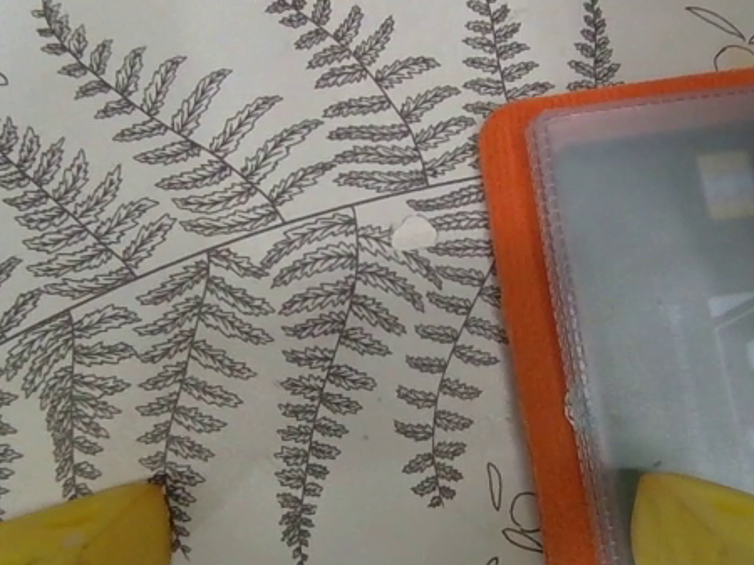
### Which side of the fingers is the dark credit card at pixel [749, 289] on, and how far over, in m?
right: 0.05m

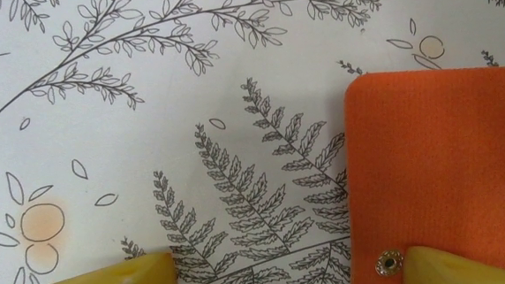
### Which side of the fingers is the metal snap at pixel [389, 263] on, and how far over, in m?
right: 0.03m

